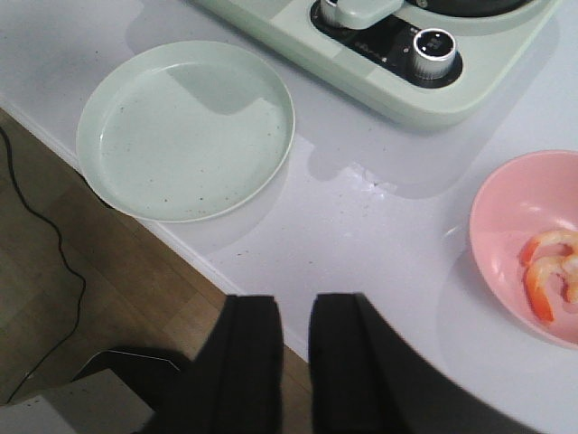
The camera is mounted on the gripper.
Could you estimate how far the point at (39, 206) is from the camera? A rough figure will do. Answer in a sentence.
I'd estimate 129 cm.
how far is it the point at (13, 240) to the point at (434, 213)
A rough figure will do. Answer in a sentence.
I get 125 cm.
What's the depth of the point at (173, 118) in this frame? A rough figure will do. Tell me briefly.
40 cm from the camera.
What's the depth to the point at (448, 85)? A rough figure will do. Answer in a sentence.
The point at (448, 85) sits about 34 cm away.
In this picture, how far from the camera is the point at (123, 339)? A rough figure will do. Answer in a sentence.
The camera is 112 cm from the point at (123, 339).
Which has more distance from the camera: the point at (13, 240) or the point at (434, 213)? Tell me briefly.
The point at (13, 240).
